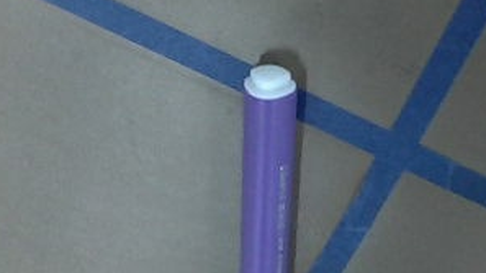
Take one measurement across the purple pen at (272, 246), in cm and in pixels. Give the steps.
Real size ≈ 1.5 cm
Edges: (241, 246), (289, 247)
Apparent size = √((289 − 241)² + (247 − 246)²) = 48 px
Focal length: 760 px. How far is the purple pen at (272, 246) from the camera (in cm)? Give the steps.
Distance from the camera = focal length × real size ÷ apparent size = 760 × 1.5 ÷ 48 = 23.8 cm
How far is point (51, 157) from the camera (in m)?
0.248
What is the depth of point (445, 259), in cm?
25.5
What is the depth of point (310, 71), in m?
0.232
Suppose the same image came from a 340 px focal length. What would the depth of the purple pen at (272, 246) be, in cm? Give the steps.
Distance from the camera = focal length × real size ÷ apparent size = 340 × 1.5 ÷ 48 = 10.6 cm
